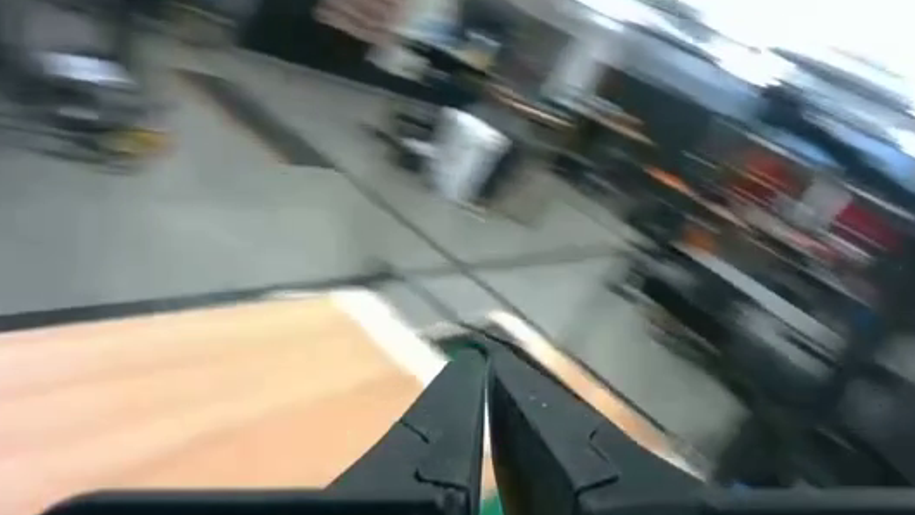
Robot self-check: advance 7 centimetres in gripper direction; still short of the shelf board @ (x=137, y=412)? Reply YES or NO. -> YES
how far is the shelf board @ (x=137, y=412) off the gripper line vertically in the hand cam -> 9.7 centimetres down
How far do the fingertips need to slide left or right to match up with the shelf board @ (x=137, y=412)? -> 15.4 centimetres to the left
